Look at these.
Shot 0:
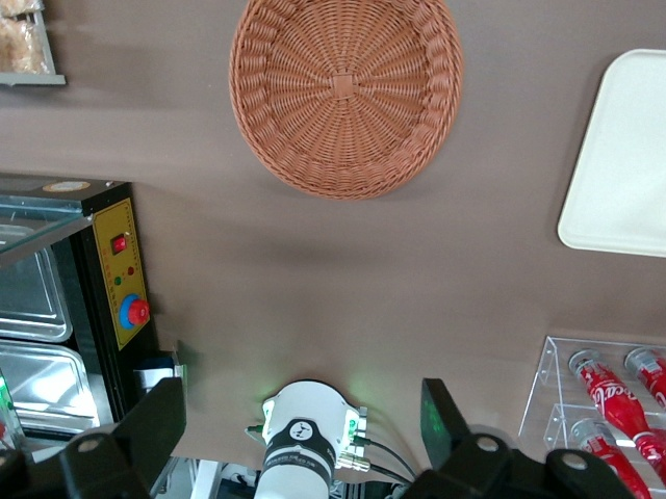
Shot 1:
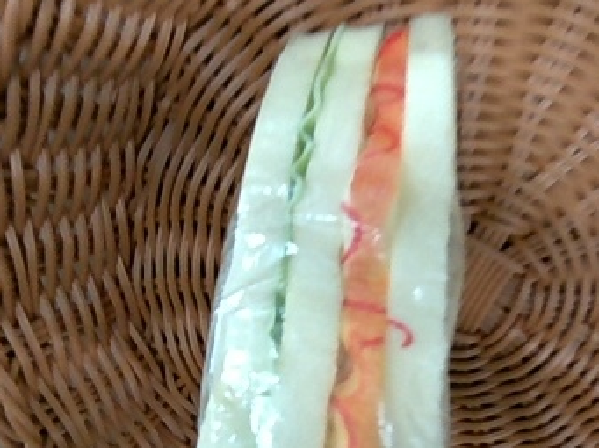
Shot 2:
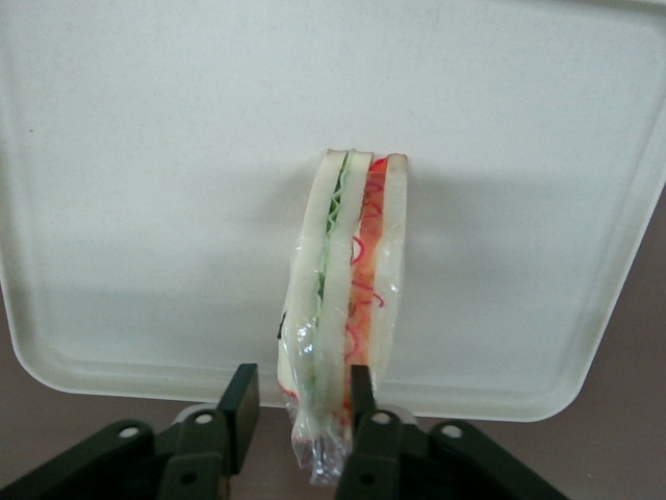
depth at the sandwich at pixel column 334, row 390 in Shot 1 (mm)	131
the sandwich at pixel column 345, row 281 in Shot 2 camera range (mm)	163
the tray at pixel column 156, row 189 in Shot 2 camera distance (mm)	231
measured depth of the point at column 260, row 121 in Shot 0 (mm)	554
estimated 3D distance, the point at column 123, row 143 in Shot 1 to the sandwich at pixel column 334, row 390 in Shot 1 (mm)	122
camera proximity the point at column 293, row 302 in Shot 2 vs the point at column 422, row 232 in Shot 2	point at column 293, row 302 in Shot 2
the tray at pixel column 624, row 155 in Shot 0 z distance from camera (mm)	545
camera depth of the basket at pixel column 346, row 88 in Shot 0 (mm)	541
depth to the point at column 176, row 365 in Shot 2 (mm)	274
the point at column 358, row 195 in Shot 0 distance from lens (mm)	558
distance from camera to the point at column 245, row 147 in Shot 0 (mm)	603
